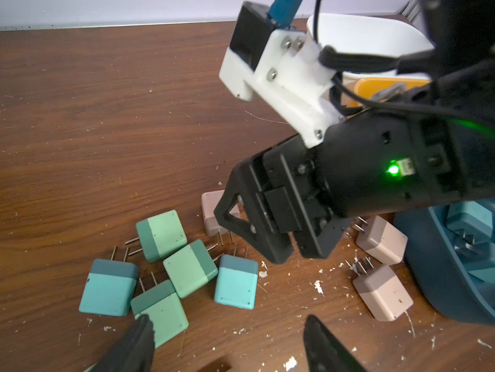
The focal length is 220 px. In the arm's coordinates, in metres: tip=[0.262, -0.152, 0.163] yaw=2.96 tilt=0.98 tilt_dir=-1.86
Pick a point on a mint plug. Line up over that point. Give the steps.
Mint plug: pixel (160, 310)
Where the gripper would land: (203, 321)
Offset right in the image ≈ -0.043 m
Offset up in the image ≈ 0.008 m
Image right, in the arm's axes = (cos(yaw), sin(yaw)) = (cos(2.96), sin(2.96)) = (-0.984, 0.181)
Image up, in the arm's axes = (-sin(yaw), cos(yaw)) = (-0.181, -0.984)
Move = offset right · image right + offset up · image up = -0.043 · (-0.984, 0.181) + 0.008 · (-0.181, -0.984) = (0.041, -0.016) m
Goal = tip + move = (0.262, -0.152) + (0.041, -0.016) = (0.303, -0.168) m
Length of the move = √(0.041² + (-0.016)²) = 0.044 m
Lined up to begin with (within 0.02 m)? 0.044 ≥ 0.02, so no
